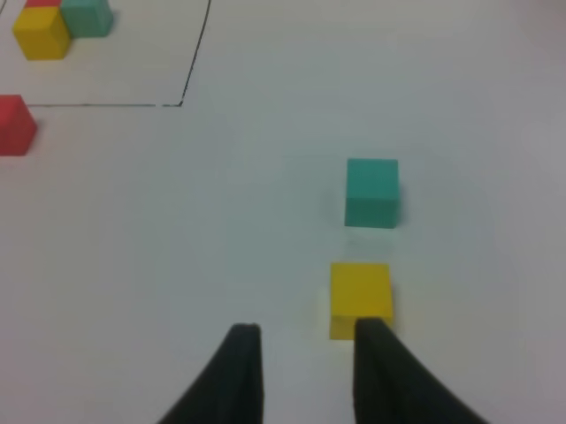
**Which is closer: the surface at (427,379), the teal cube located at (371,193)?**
the surface at (427,379)

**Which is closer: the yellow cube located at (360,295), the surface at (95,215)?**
the yellow cube located at (360,295)

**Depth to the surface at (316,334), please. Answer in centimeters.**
roughly 37.8 centimeters

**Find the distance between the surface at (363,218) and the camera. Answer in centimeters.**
roughly 42.6 centimeters

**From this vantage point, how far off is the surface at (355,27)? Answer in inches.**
roughly 23.7 inches

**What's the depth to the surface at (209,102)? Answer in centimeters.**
roughly 53.6 centimeters

